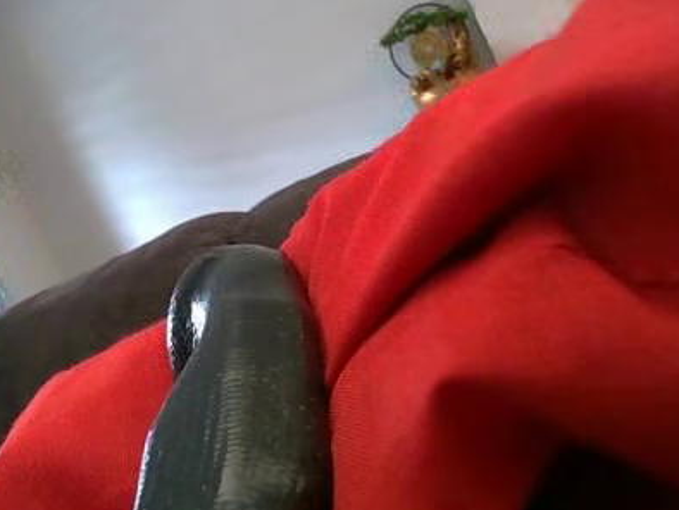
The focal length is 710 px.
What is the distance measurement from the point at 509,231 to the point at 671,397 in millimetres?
27

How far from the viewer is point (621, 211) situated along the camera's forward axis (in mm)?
66

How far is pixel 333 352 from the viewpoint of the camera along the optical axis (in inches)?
2.61

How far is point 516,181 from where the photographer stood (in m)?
0.065

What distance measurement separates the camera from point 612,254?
0.067 metres

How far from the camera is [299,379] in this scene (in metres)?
0.062

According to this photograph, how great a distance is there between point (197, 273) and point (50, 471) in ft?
0.109

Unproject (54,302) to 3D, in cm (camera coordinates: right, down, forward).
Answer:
(-33.1, 5.5, 77.9)

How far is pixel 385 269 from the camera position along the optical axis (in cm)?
6.8

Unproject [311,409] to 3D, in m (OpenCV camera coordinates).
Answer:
(-0.003, 0.013, 0.061)

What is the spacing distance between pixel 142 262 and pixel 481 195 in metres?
0.737

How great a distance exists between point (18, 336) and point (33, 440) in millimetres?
766

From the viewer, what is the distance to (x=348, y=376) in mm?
63

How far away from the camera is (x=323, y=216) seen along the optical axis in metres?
0.097

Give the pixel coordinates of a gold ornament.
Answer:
[440, 45]
